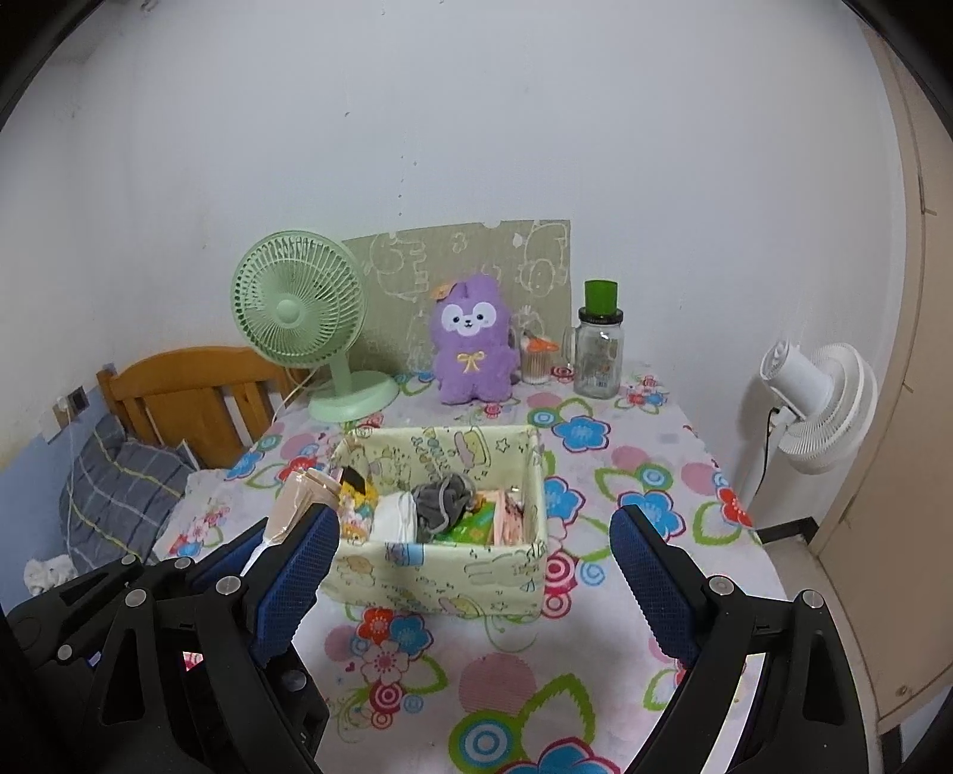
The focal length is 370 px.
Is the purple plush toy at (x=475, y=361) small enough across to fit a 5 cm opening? No
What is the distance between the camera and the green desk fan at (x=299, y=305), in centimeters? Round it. 45 cm, roughly.
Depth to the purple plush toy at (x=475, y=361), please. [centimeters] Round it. Depth: 58 cm.
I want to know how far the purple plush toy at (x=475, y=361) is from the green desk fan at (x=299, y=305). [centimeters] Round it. About 28 cm apart.
